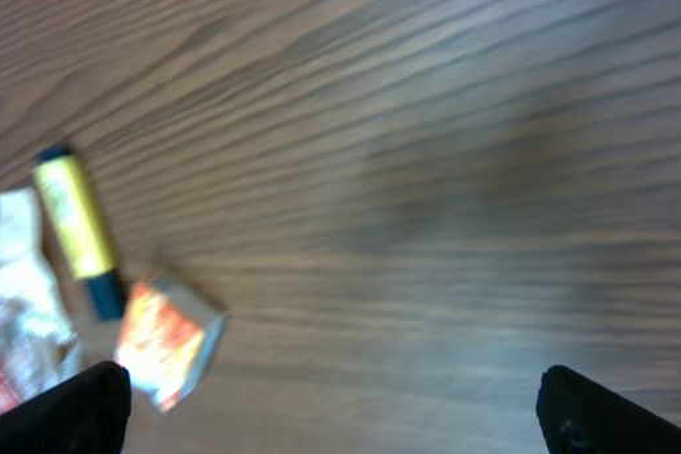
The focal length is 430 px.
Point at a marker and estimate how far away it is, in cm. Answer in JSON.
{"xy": [65, 187], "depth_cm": 25.8}
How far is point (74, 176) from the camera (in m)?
0.259
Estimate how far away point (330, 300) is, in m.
0.230
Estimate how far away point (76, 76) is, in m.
0.245
